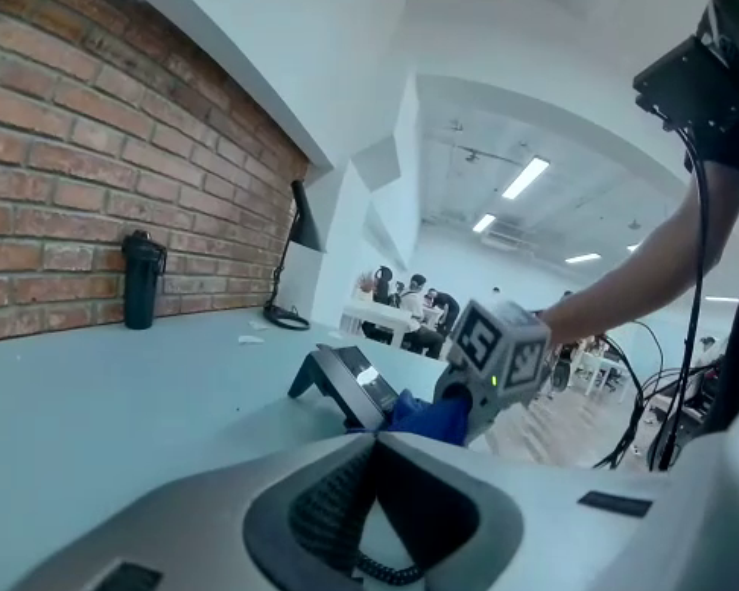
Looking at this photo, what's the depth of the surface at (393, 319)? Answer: Around 1.65 meters.
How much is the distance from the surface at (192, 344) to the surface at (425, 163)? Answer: Around 4.50 meters.
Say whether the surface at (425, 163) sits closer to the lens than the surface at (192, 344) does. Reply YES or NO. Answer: NO.
